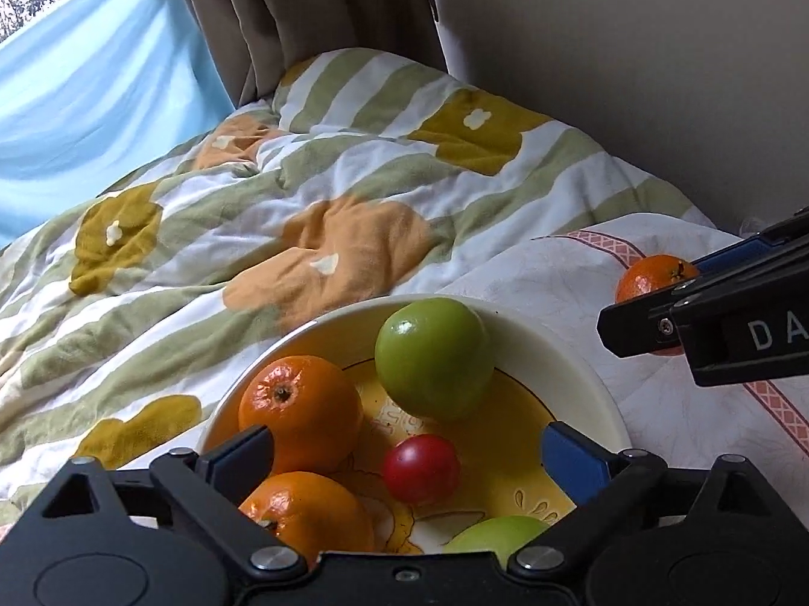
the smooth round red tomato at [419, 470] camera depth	7 inches
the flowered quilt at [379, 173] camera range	25 inches
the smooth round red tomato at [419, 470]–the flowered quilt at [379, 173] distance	21 inches
